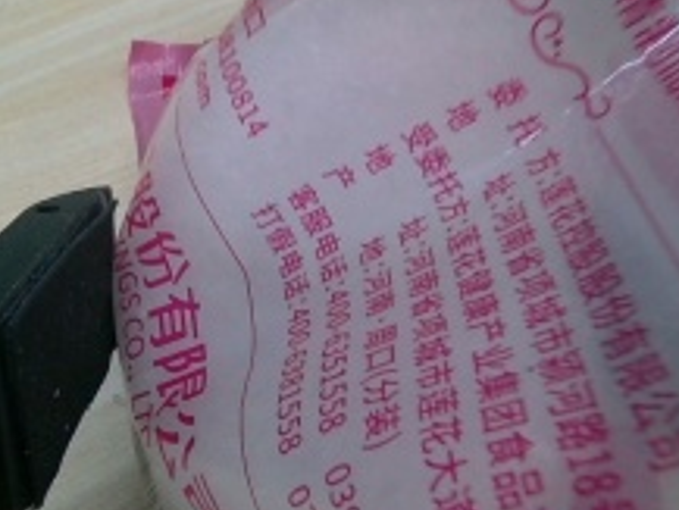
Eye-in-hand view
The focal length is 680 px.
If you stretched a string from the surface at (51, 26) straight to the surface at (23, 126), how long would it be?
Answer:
0.036 m
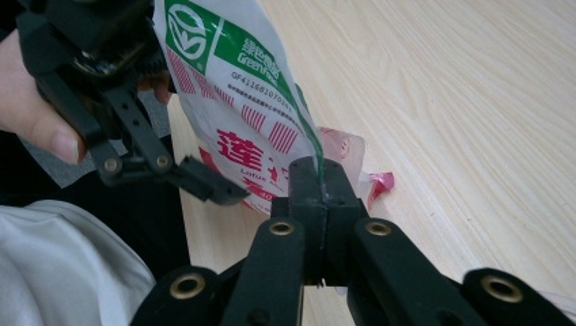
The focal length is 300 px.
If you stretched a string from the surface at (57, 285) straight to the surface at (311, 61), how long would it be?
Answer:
0.325 m
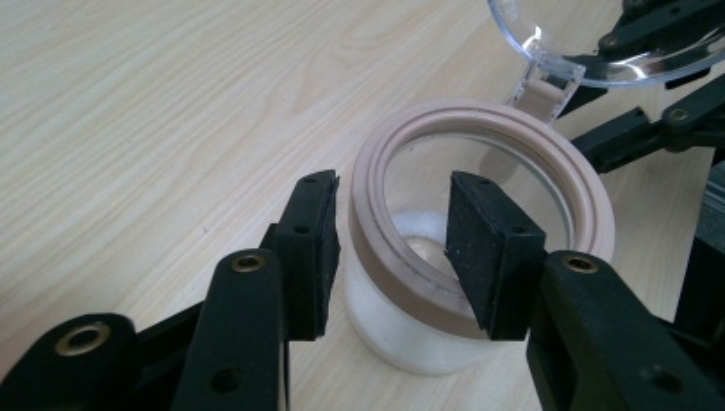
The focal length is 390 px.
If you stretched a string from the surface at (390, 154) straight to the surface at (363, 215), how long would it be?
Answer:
0.022 m
